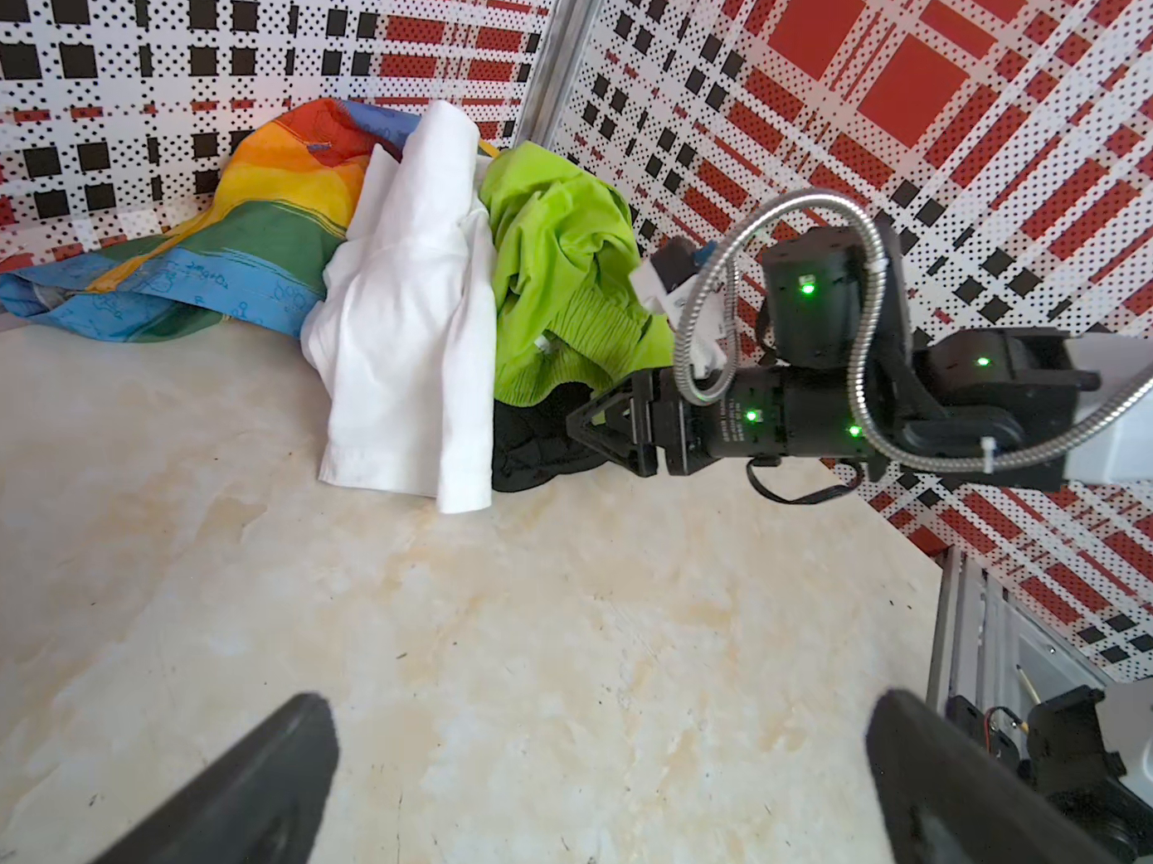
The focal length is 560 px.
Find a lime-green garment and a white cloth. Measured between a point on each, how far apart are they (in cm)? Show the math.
Lime-green garment: pixel (576, 331), depth ≈ 42.6 cm
White cloth: pixel (399, 334), depth ≈ 39.0 cm
Offset across the image ≈ 12.2 cm
Depth offset = 42.6 - 39.0 = 3.6 cm
Straight-line distance = √(offset across the image² + depth offset²) = √(12.2² + 3.6²) = 12.7 cm
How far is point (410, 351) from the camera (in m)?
0.391
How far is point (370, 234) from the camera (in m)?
0.437
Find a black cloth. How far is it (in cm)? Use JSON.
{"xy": [532, 455], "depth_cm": 46.8}
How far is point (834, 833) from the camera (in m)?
0.407
